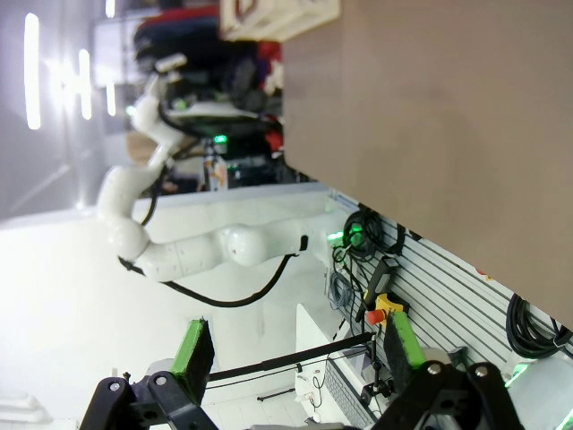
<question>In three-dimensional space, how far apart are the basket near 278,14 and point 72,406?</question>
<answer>2.472 m.</answer>
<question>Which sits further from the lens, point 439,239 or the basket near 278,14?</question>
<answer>The basket near 278,14.</answer>
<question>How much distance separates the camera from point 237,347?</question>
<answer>1.782 m.</answer>
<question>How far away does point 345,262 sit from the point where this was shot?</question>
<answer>0.854 m.</answer>
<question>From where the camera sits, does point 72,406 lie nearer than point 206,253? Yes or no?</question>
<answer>No.</answer>
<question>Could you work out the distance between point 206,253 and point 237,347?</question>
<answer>1.147 m.</answer>
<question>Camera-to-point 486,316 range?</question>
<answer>0.521 m.</answer>
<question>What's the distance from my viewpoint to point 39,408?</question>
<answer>1.549 m.</answer>
